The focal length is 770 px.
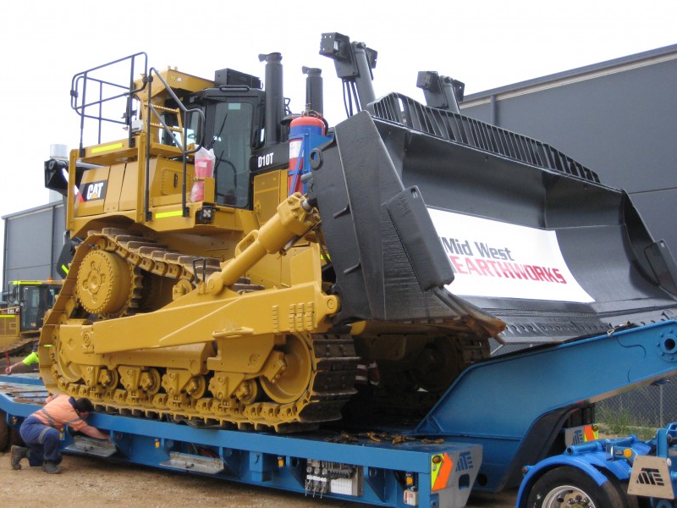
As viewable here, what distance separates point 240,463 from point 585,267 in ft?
10.8

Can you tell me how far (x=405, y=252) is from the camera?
15.8 feet

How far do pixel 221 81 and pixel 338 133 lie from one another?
367cm

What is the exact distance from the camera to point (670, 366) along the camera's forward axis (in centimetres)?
459

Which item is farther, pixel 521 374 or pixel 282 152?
pixel 282 152

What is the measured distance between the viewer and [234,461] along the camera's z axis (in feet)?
21.3

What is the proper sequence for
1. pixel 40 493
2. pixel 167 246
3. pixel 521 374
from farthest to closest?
pixel 167 246, pixel 40 493, pixel 521 374

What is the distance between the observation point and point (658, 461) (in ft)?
13.9

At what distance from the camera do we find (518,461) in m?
5.42

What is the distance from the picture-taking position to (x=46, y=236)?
26.2 metres

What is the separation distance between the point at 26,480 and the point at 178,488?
5.19 ft

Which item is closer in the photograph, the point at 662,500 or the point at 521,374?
the point at 662,500

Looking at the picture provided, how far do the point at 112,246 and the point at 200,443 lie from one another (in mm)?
2461

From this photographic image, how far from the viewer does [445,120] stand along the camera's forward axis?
5.87 m

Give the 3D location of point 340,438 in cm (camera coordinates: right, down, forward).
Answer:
(2, 141, 588)

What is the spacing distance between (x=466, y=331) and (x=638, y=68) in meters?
7.02

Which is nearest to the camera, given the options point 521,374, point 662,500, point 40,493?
point 662,500

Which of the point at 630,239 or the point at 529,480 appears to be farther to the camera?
the point at 630,239

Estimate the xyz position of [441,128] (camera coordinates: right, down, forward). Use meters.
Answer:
(0.78, -0.95, 5.79)

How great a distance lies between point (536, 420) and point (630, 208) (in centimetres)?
250

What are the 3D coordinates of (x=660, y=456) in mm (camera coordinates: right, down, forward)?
(1819, 1145, 4324)

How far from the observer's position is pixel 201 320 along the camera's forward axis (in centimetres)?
628

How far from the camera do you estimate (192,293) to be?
21.4 feet
